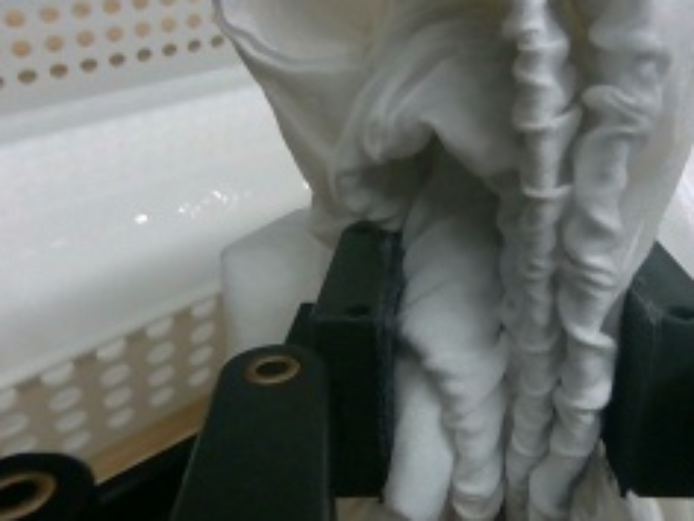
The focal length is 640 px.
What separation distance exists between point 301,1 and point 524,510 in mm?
81

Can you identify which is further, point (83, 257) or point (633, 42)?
point (83, 257)

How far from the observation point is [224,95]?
1.300 feet

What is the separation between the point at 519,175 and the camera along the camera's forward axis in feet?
0.263

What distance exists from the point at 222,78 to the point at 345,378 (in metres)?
0.358

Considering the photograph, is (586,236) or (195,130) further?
(195,130)

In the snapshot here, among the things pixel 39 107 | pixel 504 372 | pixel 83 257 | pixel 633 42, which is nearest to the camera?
pixel 633 42

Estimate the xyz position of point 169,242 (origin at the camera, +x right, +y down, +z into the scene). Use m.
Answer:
(-0.083, -0.009, 0.317)

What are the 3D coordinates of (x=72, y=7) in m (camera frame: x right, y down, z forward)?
(-0.133, -0.124, 0.329)

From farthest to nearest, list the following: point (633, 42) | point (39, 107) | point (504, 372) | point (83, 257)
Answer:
point (39, 107), point (83, 257), point (504, 372), point (633, 42)

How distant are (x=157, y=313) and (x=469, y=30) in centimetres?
14.4

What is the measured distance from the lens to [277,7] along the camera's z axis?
0.329ft

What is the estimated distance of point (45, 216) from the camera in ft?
1.033

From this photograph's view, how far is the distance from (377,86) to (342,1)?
0.017 m

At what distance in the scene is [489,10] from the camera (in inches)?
3.13

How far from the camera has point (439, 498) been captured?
8.5cm

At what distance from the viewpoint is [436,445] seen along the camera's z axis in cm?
8.6

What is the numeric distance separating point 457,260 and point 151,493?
4.9cm

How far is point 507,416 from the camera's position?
87mm

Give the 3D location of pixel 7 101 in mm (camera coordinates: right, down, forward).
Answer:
(-168, -80, 342)

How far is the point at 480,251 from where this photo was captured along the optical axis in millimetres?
93

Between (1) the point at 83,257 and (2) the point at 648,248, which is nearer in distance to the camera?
(2) the point at 648,248

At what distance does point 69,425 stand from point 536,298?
18.2cm
